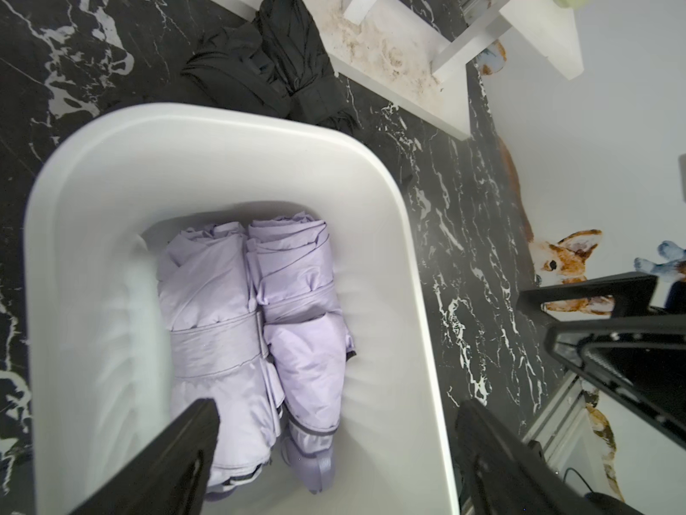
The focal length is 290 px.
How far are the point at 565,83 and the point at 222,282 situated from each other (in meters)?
0.630

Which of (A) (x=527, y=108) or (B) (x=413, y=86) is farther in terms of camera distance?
(A) (x=527, y=108)

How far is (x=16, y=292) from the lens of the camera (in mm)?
172

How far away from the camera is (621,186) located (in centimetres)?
46.6

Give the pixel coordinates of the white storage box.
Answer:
(83, 224)

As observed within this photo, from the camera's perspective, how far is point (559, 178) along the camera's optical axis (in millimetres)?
527

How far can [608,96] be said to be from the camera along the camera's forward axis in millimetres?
456

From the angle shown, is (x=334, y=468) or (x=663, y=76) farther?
(x=663, y=76)

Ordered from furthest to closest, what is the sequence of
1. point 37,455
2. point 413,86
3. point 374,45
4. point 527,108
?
1. point 527,108
2. point 413,86
3. point 374,45
4. point 37,455

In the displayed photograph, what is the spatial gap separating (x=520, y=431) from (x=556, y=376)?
15.2 cm

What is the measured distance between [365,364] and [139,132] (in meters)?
0.176

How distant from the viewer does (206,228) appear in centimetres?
20.4

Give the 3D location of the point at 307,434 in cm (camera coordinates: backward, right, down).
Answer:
(-21.0, -2.6, 11.9)

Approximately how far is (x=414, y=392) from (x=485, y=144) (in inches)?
18.56

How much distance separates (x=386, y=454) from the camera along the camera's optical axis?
190mm

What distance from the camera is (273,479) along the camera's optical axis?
235mm

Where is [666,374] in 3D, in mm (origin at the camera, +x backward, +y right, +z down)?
(-131, 144, 49)

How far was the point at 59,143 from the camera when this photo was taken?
19.2 centimetres
